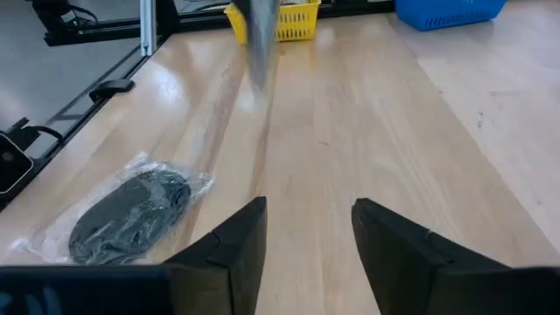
For the surface at (358, 36) versus the surface at (389, 185), the deeper object is the surface at (358, 36).
The surface at (496, 193) sits 21.1 cm from the camera.
The surface at (98, 214) lies at roughly 23.1 cm from the camera.
Of the surface at (484, 128) and the surface at (122, 220), the one nearer the lens is the surface at (122, 220).
A string stretched from the surface at (382, 188) to the surface at (98, 214) would measure 22.9 cm.
Looking through the camera, the surface at (382, 188) is about 22.6 cm away.
The vector from the surface at (358, 36) to the surface at (122, 220) has a length of 43.3 cm.
